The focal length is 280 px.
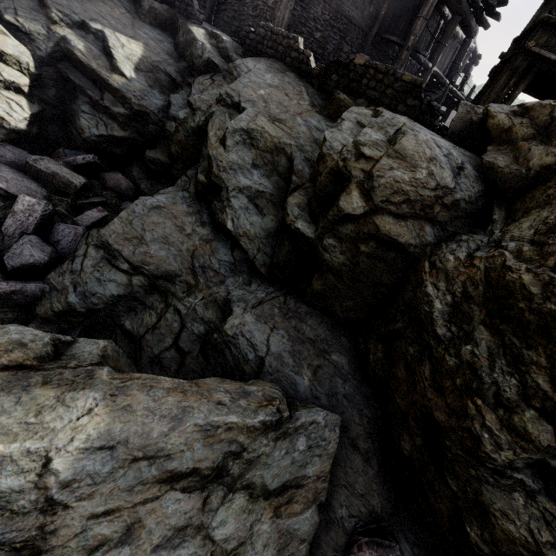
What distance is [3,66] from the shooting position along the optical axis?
660 centimetres

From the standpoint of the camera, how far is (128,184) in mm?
8094

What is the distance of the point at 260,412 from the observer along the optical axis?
9.69 ft

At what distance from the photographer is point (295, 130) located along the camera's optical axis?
6430 mm

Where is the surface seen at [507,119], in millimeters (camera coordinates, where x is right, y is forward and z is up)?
(3484, 4215, 2404)

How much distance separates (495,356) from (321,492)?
8.42 ft

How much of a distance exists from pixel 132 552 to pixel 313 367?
298cm

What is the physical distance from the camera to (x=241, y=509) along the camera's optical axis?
9.23 ft

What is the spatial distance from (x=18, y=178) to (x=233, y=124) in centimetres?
495

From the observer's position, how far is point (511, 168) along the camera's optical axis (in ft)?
12.8

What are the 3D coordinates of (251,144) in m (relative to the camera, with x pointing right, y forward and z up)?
(-0.61, 6.36, 3.05)

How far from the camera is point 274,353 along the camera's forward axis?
4.52 m

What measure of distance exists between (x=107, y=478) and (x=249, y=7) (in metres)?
15.3

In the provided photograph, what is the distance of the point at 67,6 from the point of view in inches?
286

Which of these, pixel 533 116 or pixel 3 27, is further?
pixel 3 27

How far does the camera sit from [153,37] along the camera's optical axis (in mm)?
8719

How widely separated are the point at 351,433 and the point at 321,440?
0.96m

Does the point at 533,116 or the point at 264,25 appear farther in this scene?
the point at 264,25

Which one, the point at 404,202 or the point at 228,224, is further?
the point at 228,224

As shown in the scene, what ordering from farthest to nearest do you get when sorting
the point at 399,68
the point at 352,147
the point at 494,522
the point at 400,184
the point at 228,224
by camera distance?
1. the point at 399,68
2. the point at 228,224
3. the point at 352,147
4. the point at 400,184
5. the point at 494,522

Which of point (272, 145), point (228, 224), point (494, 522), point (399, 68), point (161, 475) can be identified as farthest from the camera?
point (399, 68)

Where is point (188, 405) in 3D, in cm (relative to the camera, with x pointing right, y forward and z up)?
(-88, 272, -125)

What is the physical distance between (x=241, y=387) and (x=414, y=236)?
3116mm
